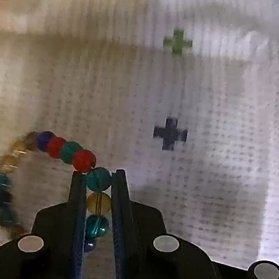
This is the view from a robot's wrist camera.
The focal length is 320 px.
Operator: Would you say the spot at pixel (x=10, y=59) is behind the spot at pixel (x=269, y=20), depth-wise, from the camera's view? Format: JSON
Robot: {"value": false}
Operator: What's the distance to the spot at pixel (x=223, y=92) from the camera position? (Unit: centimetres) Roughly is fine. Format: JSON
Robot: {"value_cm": 17}
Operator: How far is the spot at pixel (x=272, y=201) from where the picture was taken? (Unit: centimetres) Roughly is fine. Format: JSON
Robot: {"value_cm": 16}
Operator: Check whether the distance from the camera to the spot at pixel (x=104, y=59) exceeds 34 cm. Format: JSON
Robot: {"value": false}
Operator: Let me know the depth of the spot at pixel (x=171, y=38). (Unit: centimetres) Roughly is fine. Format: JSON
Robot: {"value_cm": 18}
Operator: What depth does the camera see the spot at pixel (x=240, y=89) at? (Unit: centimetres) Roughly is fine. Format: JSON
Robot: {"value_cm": 17}
